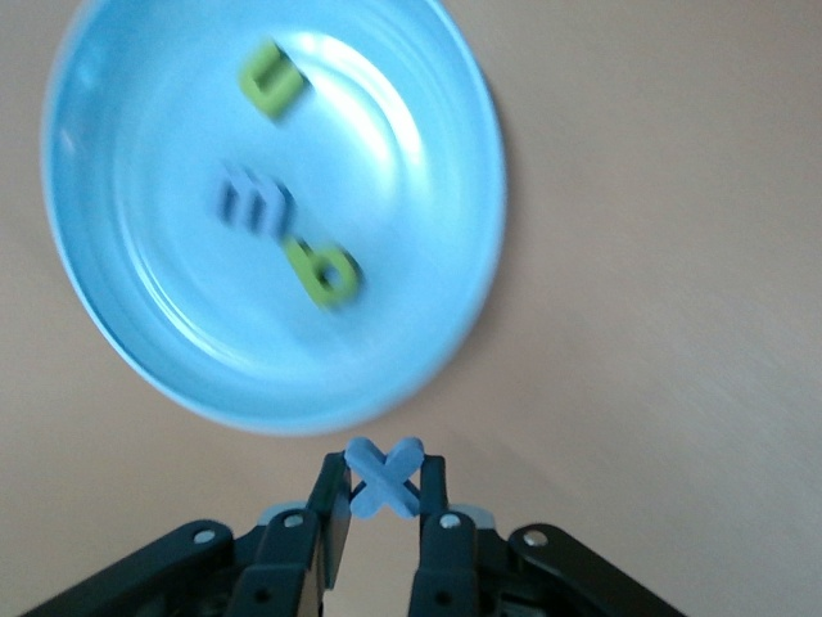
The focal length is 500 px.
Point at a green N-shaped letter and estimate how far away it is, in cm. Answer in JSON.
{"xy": [272, 82], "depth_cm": 20.3}
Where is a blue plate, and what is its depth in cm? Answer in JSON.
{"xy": [383, 160], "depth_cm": 20.2}
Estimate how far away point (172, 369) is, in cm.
22.7
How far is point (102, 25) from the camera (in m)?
0.199
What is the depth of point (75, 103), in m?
0.209
